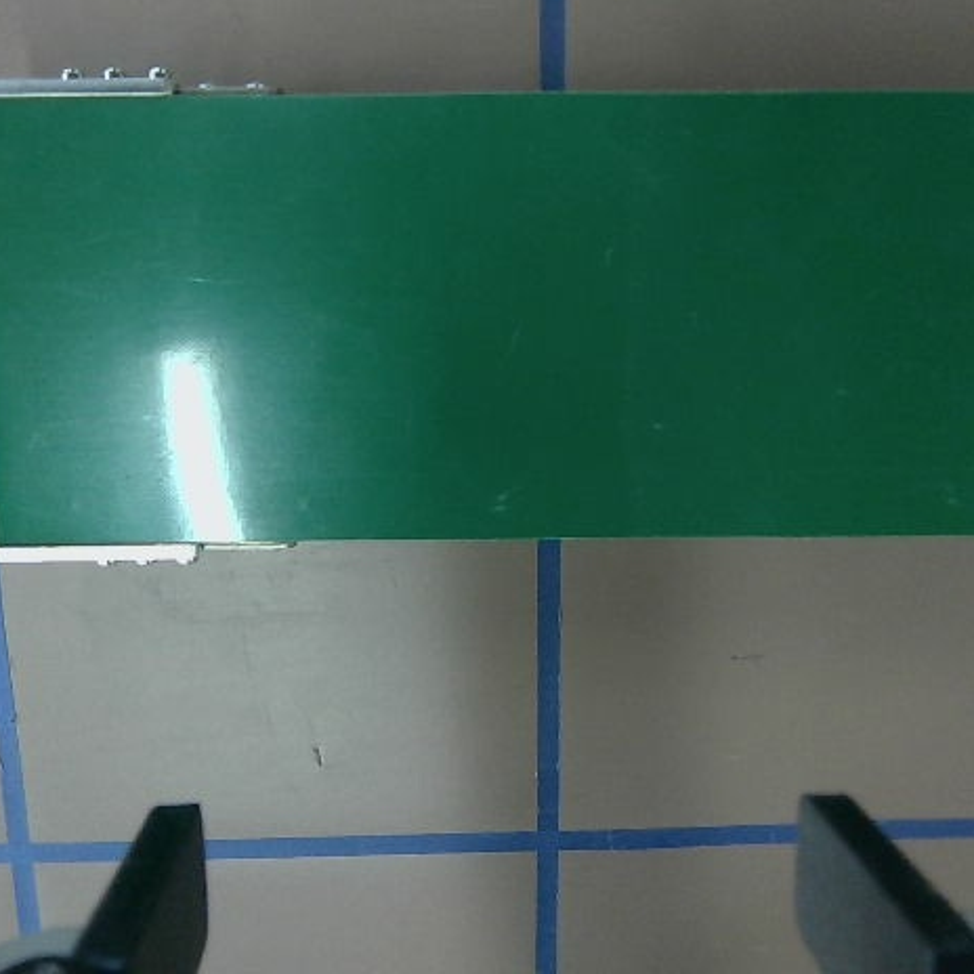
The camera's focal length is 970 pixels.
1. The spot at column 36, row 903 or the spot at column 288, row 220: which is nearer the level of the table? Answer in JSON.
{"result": "spot at column 36, row 903"}
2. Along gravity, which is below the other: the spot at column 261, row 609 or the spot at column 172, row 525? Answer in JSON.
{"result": "spot at column 261, row 609"}
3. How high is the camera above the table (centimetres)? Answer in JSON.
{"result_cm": 39.9}
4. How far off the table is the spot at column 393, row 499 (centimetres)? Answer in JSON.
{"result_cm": 6.7}
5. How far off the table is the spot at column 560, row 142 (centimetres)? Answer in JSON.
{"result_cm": 6.7}
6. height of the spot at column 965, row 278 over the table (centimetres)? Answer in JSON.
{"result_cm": 6.6}
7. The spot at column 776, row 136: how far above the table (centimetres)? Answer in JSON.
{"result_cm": 6.7}
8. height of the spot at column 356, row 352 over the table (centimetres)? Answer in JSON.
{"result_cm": 6.6}
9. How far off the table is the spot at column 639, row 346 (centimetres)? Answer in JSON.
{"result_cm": 6.6}
